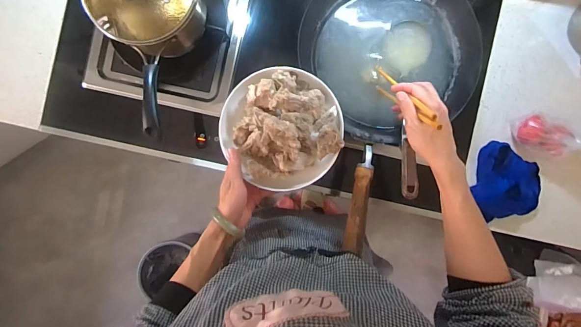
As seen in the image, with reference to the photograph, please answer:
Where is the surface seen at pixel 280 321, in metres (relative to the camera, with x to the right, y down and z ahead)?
(-0.009, 0.142, 0.302)

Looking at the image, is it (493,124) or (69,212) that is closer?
(493,124)

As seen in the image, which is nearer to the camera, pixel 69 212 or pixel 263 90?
pixel 263 90

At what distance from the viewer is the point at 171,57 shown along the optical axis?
2.303 feet

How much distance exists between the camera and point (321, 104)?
21.31 inches

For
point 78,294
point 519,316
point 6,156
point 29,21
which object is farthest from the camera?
point 78,294

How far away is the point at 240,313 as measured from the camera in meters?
0.350

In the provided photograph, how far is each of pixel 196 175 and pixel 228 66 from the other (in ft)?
3.046

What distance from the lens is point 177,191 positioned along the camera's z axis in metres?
1.558

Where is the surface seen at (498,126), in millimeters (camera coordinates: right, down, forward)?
(447, -78, 724)

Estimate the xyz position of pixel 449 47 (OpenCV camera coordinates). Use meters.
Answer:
(0.303, -0.221, 0.644)

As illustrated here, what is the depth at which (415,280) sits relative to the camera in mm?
1445

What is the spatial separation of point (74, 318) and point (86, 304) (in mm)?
75

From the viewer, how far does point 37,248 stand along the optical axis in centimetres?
157.7

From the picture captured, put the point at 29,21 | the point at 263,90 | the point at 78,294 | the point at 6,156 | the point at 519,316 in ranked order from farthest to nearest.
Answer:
the point at 78,294
the point at 6,156
the point at 29,21
the point at 263,90
the point at 519,316

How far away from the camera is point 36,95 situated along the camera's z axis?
72.0 cm

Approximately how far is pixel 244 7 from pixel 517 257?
3.867 feet

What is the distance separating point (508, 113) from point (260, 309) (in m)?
0.664

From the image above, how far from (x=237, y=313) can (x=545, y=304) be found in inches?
45.02

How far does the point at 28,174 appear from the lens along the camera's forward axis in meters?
1.554

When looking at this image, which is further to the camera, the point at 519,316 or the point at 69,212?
the point at 69,212

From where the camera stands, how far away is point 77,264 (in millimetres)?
1682

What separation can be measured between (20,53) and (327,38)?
64.9 centimetres
